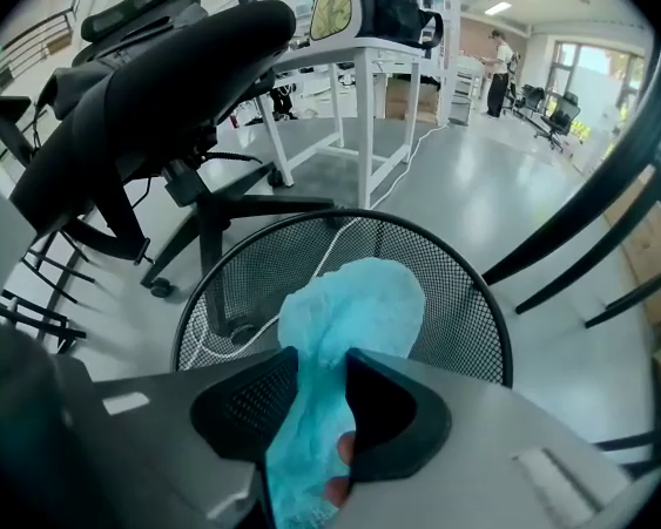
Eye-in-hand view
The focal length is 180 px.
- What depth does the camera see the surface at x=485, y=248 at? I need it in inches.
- The surface at x=485, y=248 appears at a camera distance of 15.8 in.
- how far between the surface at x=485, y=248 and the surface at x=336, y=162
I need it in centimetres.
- From the surface at x=485, y=248 to the surface at x=336, y=162 it is 66.3 cm.
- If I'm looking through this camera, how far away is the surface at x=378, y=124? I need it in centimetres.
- The surface at x=378, y=124 has a depth from the camera of 94.7 cm.
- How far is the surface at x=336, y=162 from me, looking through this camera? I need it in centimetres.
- The range from the camera to the surface at x=336, y=162 is 73.2 cm.
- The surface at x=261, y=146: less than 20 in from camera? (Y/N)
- N
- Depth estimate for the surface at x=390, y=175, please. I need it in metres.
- The depth of the surface at x=390, y=175 is 0.611 m.
